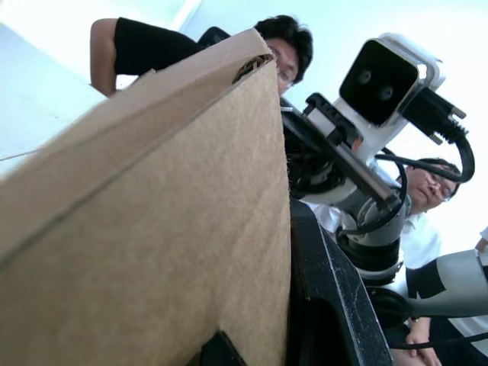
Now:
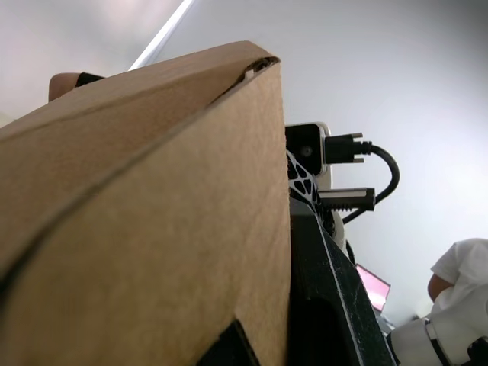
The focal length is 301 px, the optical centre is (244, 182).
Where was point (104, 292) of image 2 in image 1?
on the gripper
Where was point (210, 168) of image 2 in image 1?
moved
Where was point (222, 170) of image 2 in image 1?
moved
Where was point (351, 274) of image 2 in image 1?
on the gripper
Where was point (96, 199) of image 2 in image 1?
on the gripper
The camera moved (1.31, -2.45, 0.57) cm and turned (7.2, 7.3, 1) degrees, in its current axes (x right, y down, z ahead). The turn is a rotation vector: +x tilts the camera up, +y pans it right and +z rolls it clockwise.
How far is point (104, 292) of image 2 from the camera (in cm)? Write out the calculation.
Same point in image 1: it moves with the camera, so can't triangulate
Depth by eye ≈ 4.0 cm
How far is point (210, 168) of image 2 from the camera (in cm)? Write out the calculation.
Same point in image 1: it moved, so can't triangulate
Depth by eye ≈ 5.1 cm
